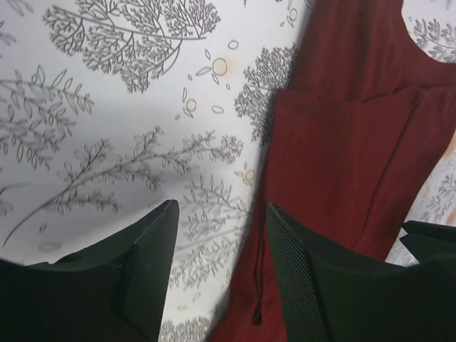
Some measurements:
(1) The maroon cloth at [365, 121], left or right of the fingertips, and how much? Give it in centimeters. No need to be exact. Answer in JSON. Use signs: + is left.
Solution: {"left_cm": -11}
(2) What advance is still needed to bring the fingertips level with the maroon cloth at [365, 121]? Give it in centimeters. No need to be exact. Answer in JSON.
Solution: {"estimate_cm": 9}
